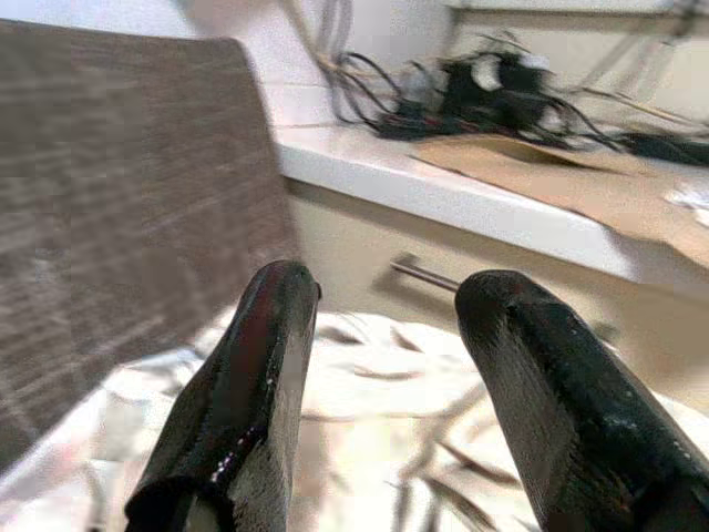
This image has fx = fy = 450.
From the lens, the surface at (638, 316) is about 34.0 cm away.
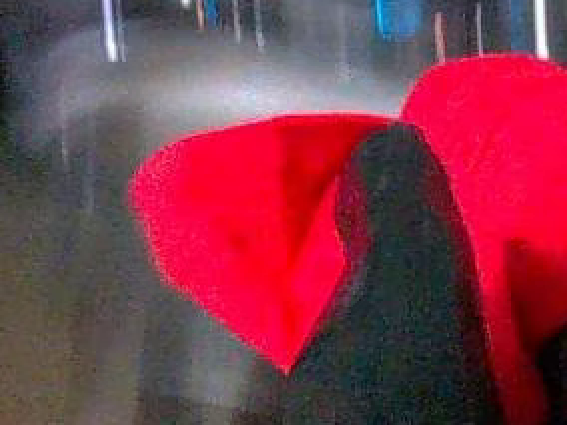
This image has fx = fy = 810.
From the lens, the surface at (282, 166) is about 11.3 cm away.
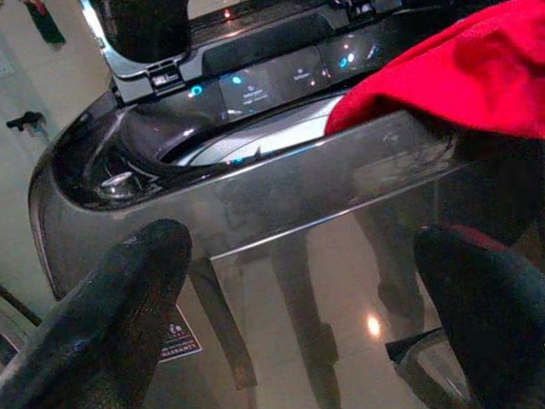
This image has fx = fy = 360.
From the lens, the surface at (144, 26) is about 47.0 cm away.
